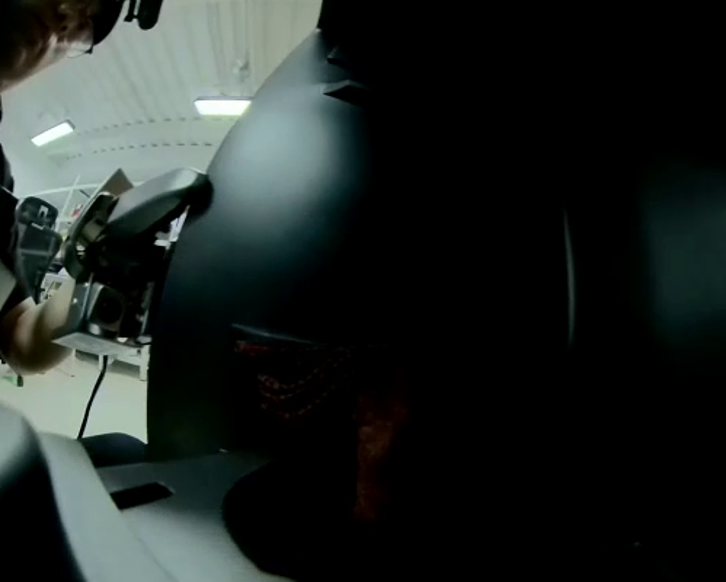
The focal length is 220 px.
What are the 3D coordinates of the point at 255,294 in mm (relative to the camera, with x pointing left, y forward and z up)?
(52, 100, -1)

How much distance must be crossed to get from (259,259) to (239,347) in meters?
0.043

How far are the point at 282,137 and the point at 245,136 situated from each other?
0.025 metres

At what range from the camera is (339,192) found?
4.63 inches

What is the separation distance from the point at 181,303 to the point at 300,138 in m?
0.114

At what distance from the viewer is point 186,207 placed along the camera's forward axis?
10.6cm

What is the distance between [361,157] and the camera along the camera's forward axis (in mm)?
126

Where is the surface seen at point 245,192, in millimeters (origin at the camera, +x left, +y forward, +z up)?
(63, 108, 54)

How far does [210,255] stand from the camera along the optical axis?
0.101m

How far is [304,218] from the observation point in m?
0.110

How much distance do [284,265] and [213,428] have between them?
0.091 m

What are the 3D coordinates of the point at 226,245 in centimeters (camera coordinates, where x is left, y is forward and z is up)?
(6.9, 10.2, 2.4)

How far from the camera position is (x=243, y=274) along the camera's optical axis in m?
0.101

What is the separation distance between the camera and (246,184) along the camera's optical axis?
0.109 metres

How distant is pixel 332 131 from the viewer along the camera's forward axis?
12.5 cm

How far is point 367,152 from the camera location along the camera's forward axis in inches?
5.03

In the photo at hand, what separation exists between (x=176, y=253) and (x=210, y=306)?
3.8 centimetres
